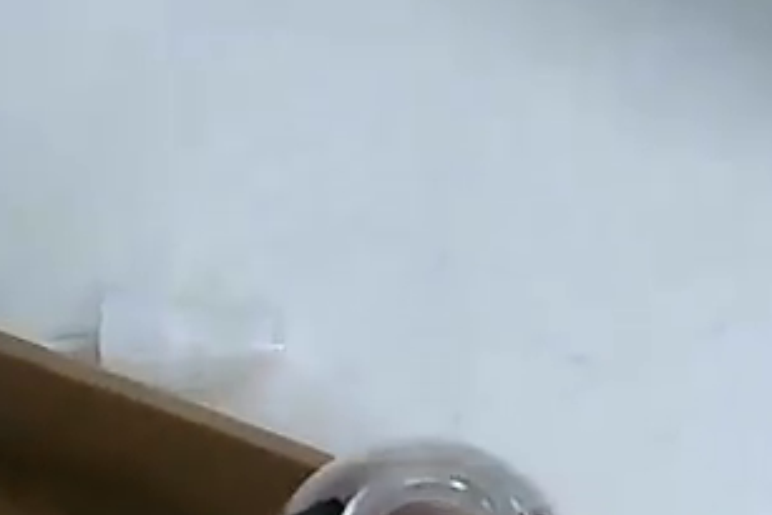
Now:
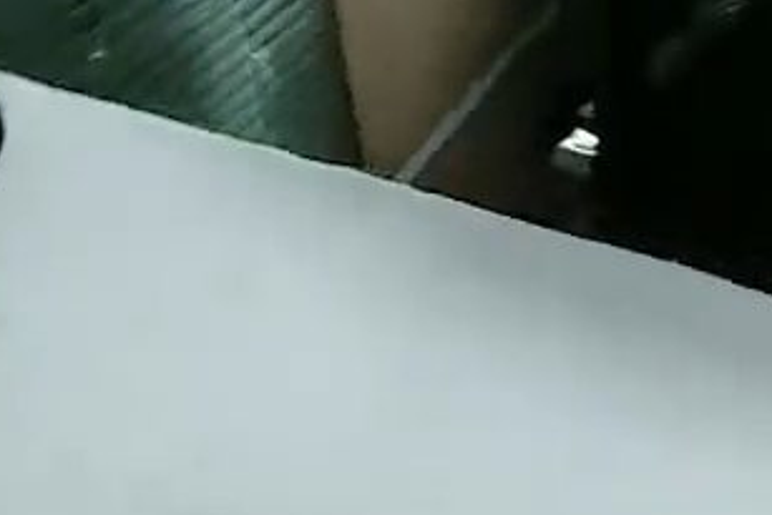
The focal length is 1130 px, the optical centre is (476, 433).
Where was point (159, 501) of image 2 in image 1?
out of view
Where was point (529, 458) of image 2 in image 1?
[458, 154]
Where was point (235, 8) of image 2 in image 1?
out of view
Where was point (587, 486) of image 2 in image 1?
[528, 202]
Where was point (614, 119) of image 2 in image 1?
out of view
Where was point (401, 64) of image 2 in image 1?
out of view
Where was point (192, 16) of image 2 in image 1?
out of view
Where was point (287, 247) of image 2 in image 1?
out of view
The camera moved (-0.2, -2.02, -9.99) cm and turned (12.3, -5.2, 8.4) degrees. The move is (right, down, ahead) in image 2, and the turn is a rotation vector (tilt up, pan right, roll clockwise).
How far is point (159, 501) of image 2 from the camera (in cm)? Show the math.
In image 1: out of view, so can't triangulate
Depth ≈ 43.7 cm
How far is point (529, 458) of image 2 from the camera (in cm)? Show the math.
In image 1: (458, 154)
Lens distortion: small
Corrected for the turn = (458, 154) rotated by (-12.3, 5.2, -8.4) degrees = (538, 399)
Shift in y = 399 − 458 = -59 px
Pixels from centre = 399 − 433 = -34 px
Depth = (focal length × move down − pixels from centre × move ahead) ÷ shift = (1130 × (-2.02) − (-34) × (-9.99)) ÷ (-59) = (-2282.6 − 339.66) ÷ (-59) = -2622.26 ÷ (-59) = 44.4 cm
